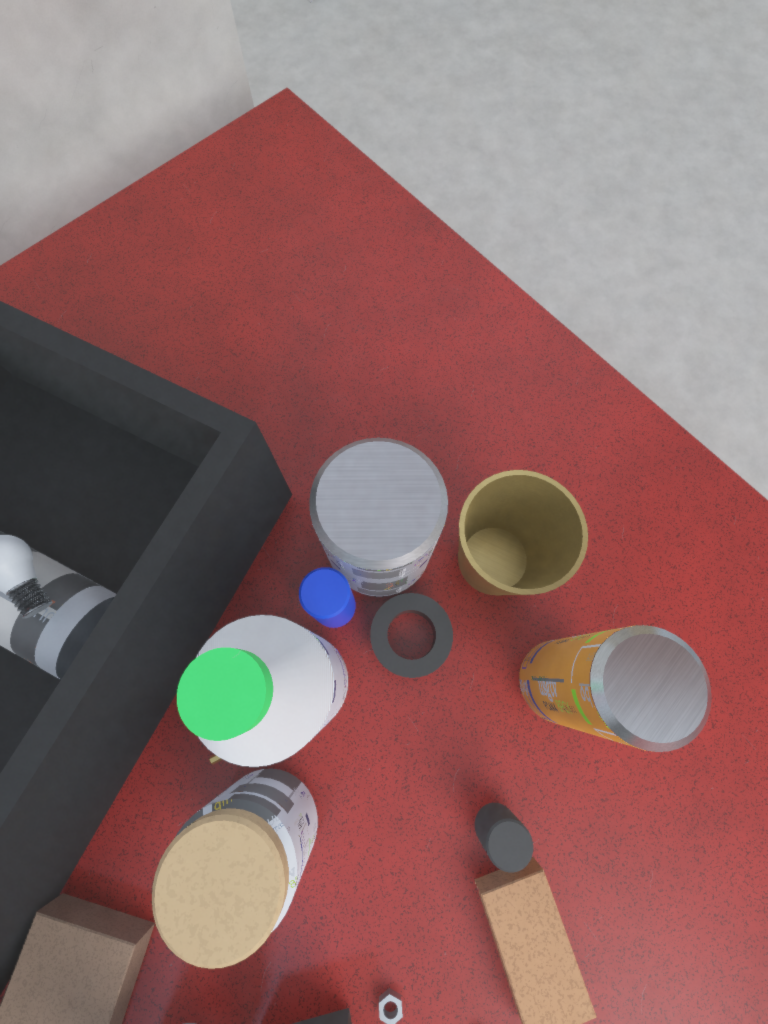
Between the cup at pixel 520,535 and point 334,457, the one more in the foreground is point 334,457.
Comparing point 653,516 with the jar at pixel 234,869, the object at greater depth is point 653,516.
In this image, the depth of point 740,885 is roughly 0.32 m.
